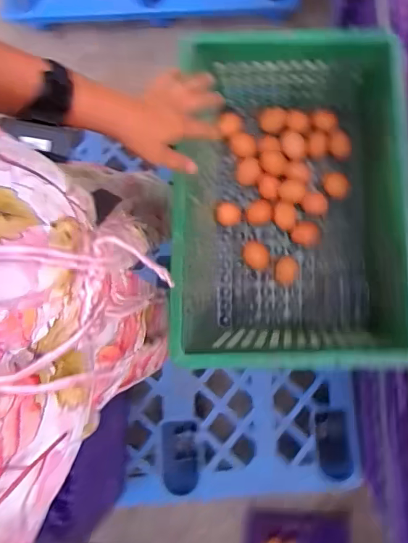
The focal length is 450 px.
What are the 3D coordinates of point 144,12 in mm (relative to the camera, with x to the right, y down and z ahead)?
(-202, -873, 1446)

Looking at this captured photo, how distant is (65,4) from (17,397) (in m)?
1.609

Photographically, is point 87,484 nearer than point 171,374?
Yes

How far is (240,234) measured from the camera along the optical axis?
83.3 centimetres

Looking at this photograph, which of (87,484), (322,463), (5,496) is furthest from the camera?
(322,463)

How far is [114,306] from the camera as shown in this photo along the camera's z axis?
0.524 metres

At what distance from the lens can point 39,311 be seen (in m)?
0.314

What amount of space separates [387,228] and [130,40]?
123.4 centimetres

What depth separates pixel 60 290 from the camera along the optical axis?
33.0 cm

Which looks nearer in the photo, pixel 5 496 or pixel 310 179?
pixel 5 496

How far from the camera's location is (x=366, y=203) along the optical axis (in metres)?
0.757

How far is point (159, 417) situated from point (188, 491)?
0.661ft

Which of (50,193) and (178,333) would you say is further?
(178,333)

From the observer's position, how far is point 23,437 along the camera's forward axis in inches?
11.73

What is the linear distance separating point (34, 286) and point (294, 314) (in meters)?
0.580

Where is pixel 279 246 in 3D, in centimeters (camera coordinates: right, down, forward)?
(14.1, -4.9, 82.0)

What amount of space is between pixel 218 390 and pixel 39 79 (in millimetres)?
1074

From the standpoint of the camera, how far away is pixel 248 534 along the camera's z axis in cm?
144.9

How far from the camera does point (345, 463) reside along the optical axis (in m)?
1.300

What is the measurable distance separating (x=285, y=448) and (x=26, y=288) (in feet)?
3.875

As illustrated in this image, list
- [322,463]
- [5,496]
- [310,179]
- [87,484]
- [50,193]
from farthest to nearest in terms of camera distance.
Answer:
[322,463]
[87,484]
[310,179]
[50,193]
[5,496]

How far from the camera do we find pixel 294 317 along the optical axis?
0.817 meters

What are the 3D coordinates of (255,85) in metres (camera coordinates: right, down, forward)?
(0.085, -0.313, 0.717)
